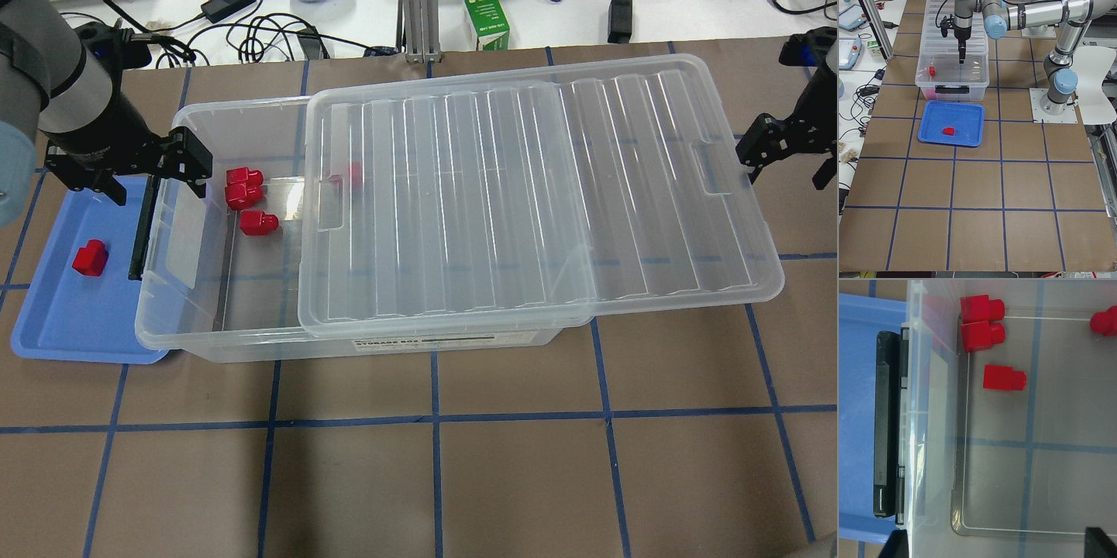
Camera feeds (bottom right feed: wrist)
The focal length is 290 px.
claw tip to the black latch at (886, 422) distance ... 0.154m
